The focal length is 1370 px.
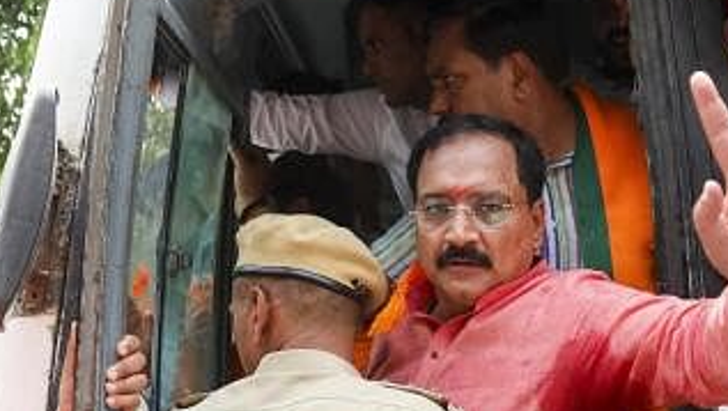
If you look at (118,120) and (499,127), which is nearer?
(118,120)

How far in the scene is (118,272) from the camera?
1.84 metres

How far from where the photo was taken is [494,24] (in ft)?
9.08

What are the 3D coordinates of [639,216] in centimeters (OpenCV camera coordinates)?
(48, 2, 238)

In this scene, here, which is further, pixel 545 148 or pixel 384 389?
pixel 545 148

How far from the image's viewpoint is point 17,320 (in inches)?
94.9

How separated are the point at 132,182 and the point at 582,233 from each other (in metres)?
0.89

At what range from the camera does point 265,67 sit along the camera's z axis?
3.17 meters

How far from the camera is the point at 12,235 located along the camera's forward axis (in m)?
1.94

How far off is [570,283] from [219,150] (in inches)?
34.1

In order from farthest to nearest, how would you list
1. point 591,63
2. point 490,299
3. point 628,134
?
1. point 591,63
2. point 628,134
3. point 490,299

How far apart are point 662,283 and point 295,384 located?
0.57 meters

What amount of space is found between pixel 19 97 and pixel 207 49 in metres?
5.69

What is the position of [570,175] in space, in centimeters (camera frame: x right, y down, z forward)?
(38, -6, 253)

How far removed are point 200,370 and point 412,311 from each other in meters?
0.55

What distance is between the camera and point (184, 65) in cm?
227

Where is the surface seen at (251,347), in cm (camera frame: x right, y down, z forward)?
(-18, 23, 219)

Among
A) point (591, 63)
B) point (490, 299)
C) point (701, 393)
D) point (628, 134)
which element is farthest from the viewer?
point (591, 63)

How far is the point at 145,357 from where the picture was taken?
7.12ft

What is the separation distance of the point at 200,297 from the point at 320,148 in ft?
1.90

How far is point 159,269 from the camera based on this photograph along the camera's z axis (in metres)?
2.28

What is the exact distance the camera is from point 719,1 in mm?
2085

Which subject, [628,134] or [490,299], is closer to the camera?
[490,299]
